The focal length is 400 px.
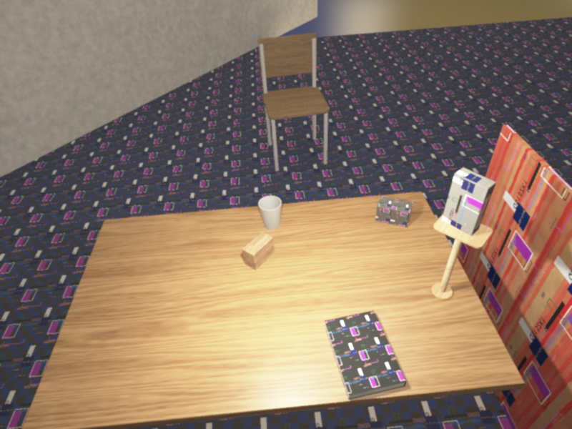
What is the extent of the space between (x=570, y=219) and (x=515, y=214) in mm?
272

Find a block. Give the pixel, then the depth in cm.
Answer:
(258, 250), 134.7 cm

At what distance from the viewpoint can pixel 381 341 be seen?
1127mm

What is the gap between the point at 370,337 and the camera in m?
1.139

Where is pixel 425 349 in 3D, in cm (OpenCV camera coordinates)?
(39.5, 38.5, 112.9)

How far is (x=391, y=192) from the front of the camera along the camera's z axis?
277.9 cm

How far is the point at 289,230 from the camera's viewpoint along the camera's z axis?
4.999 ft

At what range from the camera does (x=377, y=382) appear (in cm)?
104.0

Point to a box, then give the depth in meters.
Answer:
[393, 211], 1.479 meters

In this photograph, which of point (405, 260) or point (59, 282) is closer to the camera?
point (405, 260)

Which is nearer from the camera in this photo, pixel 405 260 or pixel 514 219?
pixel 405 260

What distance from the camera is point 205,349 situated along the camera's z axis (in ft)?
3.819

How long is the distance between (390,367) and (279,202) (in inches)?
27.61

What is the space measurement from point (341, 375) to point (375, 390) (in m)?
0.095

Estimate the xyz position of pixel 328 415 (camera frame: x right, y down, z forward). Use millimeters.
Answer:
(181, 852, 1687)

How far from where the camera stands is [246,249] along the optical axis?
4.445ft

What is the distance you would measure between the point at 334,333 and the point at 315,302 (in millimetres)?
139

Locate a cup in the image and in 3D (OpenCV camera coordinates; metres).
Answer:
(272, 215), at (-0.052, 0.004, 1.469)

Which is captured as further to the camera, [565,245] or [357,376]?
[565,245]

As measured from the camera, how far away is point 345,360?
3.579 ft
